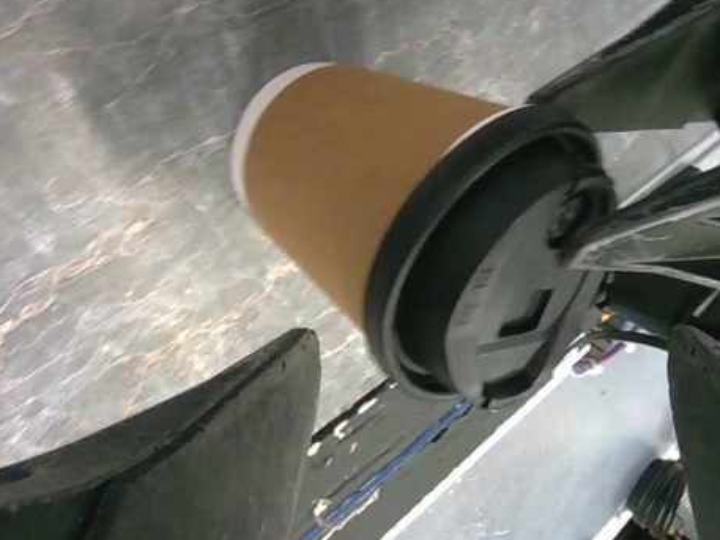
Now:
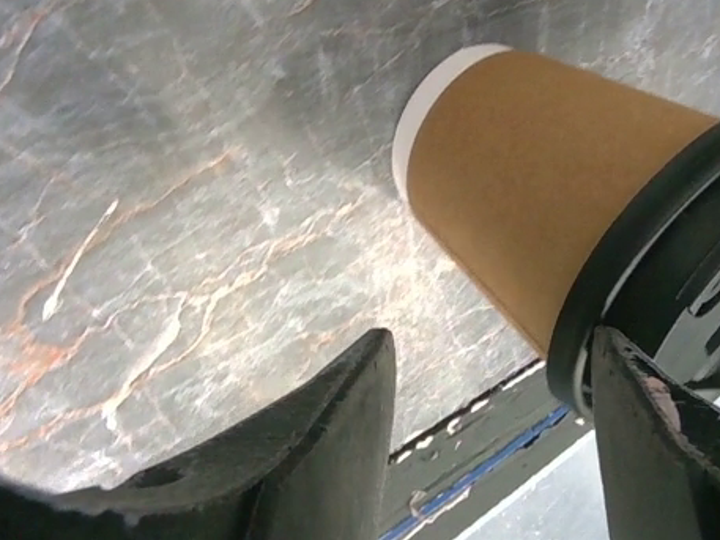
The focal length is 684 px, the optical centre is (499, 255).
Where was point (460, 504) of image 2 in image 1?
[372, 507]
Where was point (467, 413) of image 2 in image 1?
[354, 415]
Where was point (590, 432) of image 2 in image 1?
[511, 418]
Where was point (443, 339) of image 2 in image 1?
hidden
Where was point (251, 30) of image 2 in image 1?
out of view
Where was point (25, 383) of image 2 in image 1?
out of view
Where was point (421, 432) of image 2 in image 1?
hidden
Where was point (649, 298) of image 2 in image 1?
moved
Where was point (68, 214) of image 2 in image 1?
out of view
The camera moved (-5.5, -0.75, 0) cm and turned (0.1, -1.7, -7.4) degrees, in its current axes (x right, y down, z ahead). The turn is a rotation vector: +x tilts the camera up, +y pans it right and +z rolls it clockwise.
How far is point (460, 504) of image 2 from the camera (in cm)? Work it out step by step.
In image 1: (372, 507)
Lens distortion: small
Corrected for the turn = (372, 507) rotated by (-0.1, 1.7, 7.4) degrees = (362, 490)
Parallax in x = 362 - 460 = -98 px
Pixels from centre = 362 - 499 = -137 px
Depth = (focal length × move right - pixels from centre × move ahead) / parallax = (684 × (-5.5) - (-137) × 0) / (-98) = (-3762 - 0) / (-98) = -3762 / (-98) = 38.4 cm
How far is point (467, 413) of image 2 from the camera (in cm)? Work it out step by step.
In image 1: (354, 415)
Lens distortion: small
Corrected for the turn = (354, 415) rotated by (-0.1, 1.7, 7.4) degrees = (356, 397)
Parallax in x = 356 - 467 = -111 px
Pixels from centre = 356 - 499 = -143 px
Depth = (focal length × move right - pixels from centre × move ahead) / parallax = (684 × (-5.5) - (-143) × 0) / (-111) = (-3762 - 0) / (-111) = -3762 / (-111) = 33.9 cm
